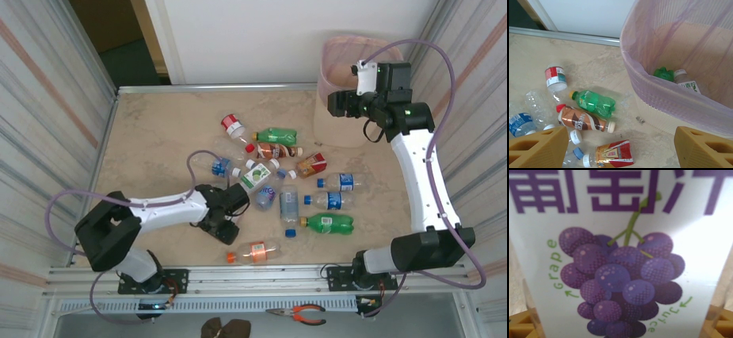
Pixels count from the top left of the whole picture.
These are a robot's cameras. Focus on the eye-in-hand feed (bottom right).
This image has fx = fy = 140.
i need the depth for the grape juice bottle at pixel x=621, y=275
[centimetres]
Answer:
4.5 centimetres.
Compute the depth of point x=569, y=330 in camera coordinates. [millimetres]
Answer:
53 millimetres.
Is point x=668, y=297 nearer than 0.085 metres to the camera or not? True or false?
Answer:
True.
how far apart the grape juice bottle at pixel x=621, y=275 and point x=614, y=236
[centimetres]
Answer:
1.3 centimetres.
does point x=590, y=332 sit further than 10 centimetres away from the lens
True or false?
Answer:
False.
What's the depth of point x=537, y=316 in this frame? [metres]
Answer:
0.051 metres.
